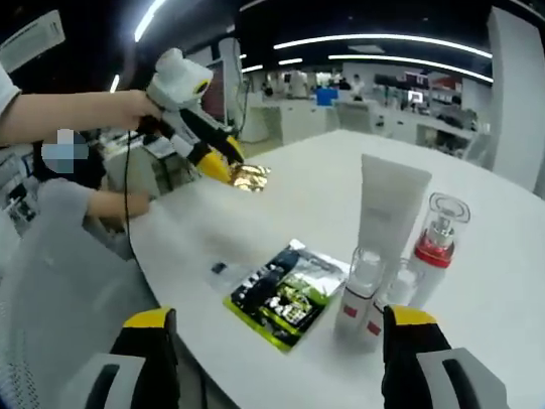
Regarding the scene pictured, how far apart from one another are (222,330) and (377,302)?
0.185 metres

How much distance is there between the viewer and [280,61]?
14.885 ft

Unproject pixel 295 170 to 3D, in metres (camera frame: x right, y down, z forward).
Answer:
(0.070, -0.103, 0.644)

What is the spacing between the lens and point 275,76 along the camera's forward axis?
185.80 inches

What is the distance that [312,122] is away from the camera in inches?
101.39

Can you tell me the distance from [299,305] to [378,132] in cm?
239.9

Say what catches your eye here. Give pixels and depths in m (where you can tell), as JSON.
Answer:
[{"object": "red band", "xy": [432, 254]}, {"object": "grey chair", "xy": [52, 276]}, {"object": "tall white tube", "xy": [389, 211], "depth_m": 0.160}, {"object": "gold packet", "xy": [251, 180], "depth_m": 0.302}]

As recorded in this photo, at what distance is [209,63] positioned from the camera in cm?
61.2

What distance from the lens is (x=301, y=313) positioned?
0.237m

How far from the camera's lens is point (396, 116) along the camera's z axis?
1.944 metres

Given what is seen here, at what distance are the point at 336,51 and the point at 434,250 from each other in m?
5.636

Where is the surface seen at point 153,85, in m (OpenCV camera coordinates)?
(-0.159, -0.161, 0.221)

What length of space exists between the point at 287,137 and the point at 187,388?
309.7cm

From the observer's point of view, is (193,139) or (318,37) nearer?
(193,139)

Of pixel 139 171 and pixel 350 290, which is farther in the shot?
pixel 139 171

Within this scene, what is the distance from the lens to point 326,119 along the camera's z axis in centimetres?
240.2

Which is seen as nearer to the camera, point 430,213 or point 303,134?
point 430,213

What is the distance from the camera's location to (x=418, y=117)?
2.079 m
